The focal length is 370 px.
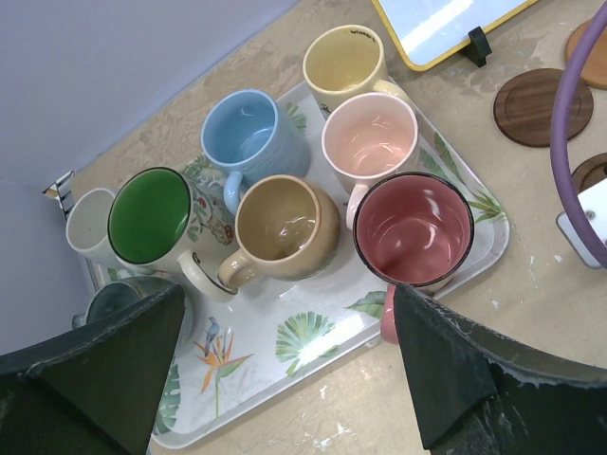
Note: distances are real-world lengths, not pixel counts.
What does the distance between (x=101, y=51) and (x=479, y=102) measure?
47.5 centimetres

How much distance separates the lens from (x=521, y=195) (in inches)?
14.48

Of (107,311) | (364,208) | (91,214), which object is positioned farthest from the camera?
(91,214)

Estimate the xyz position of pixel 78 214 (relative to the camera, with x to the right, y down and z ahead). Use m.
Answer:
(-0.272, -0.019, 0.432)

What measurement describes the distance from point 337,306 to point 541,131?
27.6 cm

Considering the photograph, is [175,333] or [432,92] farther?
[432,92]

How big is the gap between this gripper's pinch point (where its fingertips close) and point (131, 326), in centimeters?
6.2

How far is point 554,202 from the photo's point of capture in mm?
356

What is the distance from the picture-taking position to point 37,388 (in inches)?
2.63

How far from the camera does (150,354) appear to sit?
0.378ft

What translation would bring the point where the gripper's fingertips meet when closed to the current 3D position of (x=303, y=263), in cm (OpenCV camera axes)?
(0.4, 0.5, 18.3)

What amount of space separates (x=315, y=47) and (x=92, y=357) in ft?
1.20

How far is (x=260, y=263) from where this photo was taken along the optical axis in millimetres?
331

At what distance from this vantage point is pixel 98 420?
86 millimetres

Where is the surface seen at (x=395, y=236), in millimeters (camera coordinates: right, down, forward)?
(89, 6, 377)

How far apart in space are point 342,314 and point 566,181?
25.3cm

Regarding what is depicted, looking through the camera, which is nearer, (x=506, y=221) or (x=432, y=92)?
(x=506, y=221)

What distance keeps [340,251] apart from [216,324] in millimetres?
169

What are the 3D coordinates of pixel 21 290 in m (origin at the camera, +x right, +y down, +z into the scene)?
(-0.362, 0.076, 0.460)

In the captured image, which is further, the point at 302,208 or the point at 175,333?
the point at 302,208

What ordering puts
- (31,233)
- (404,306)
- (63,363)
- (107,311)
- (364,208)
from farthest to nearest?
(31,233)
(107,311)
(364,208)
(404,306)
(63,363)

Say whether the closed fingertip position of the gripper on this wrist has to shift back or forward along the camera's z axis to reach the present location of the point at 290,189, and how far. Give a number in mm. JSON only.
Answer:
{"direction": "forward", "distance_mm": 210}

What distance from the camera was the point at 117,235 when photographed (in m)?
0.37

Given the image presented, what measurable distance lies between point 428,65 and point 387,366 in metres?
0.33

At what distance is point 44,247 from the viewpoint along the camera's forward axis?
532mm

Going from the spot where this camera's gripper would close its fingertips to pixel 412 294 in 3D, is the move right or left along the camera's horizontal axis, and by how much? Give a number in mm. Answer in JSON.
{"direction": "right", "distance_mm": 44}

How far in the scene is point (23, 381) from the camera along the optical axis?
0.06 meters
